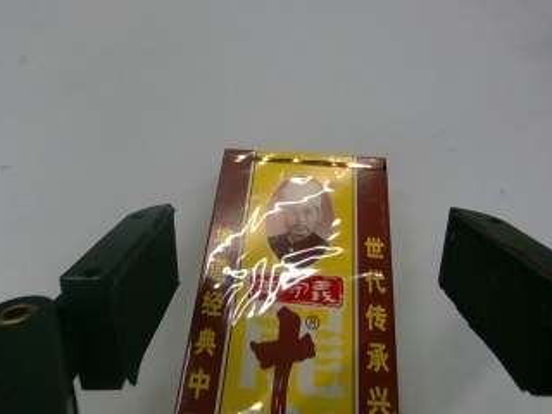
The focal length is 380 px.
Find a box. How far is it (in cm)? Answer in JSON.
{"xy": [292, 351], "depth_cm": 10.3}
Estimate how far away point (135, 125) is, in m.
0.174
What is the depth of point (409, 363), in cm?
12.4
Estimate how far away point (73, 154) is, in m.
0.167
